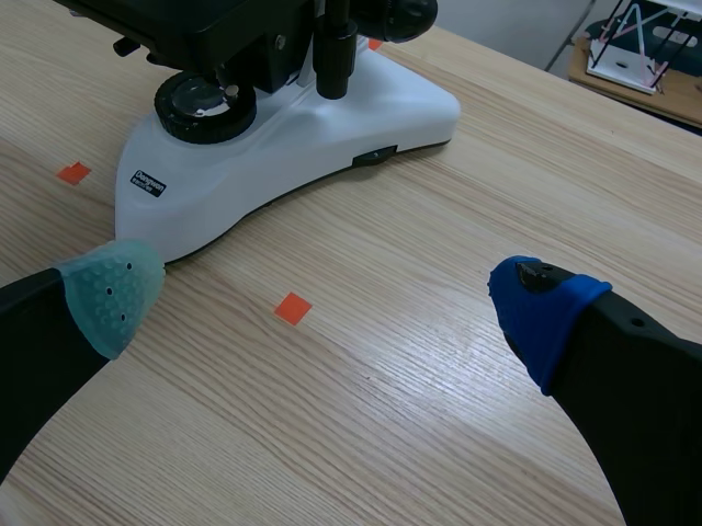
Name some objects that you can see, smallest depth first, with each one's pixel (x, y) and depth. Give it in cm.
- white and black microscope: [268, 100], 30.2 cm
- orange tape square: [293, 309], 30.6 cm
- orange tape square: [72, 174], 34.4 cm
- white metal stand: [641, 71], 100.0 cm

